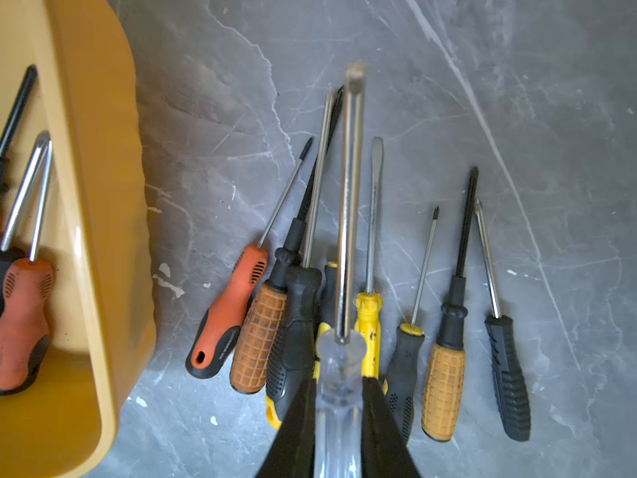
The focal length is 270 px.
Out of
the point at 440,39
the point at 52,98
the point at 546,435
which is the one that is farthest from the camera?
the point at 546,435

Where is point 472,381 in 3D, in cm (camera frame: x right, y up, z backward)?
(10.8, -9.3, -18.3)

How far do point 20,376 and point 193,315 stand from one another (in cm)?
9.9

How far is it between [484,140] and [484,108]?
0.018 meters

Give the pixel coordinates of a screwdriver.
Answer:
(349, 186)

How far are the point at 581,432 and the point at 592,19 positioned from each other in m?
0.252

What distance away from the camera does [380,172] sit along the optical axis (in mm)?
172

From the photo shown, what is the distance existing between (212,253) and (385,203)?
0.399 ft

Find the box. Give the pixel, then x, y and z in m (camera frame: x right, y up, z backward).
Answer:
[94, 208], at (-0.091, 0.012, -0.113)

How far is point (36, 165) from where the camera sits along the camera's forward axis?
0.168m

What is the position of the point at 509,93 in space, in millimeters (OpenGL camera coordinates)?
(118, 84, -162)

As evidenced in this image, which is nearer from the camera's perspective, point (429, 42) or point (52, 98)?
point (52, 98)

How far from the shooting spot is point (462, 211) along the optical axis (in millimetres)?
171

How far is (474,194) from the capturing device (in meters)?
0.166

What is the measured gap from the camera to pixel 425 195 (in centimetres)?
17.2

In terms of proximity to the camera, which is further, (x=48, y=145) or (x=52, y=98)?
(x=48, y=145)

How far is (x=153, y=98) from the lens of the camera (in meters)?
0.179

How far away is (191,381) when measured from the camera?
19.8 cm

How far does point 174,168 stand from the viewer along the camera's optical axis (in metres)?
0.183
